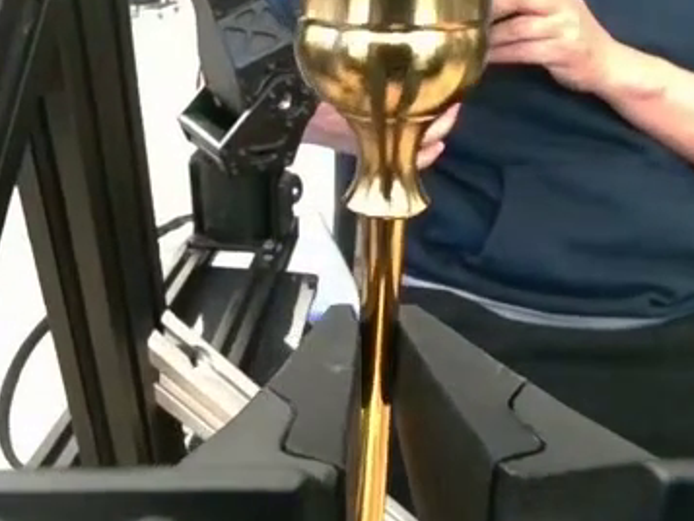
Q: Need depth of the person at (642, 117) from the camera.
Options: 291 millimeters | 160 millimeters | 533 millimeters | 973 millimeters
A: 533 millimeters
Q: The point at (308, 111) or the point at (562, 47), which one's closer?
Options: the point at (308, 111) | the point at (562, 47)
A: the point at (308, 111)
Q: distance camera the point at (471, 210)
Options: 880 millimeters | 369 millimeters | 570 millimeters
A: 570 millimeters
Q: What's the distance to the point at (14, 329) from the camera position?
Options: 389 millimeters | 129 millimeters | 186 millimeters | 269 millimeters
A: 389 millimeters
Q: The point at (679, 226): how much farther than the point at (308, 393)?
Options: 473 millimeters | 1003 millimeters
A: 473 millimeters
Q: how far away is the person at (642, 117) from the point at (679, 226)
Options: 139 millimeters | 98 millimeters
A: 98 millimeters
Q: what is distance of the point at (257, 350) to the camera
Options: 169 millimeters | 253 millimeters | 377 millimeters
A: 377 millimeters
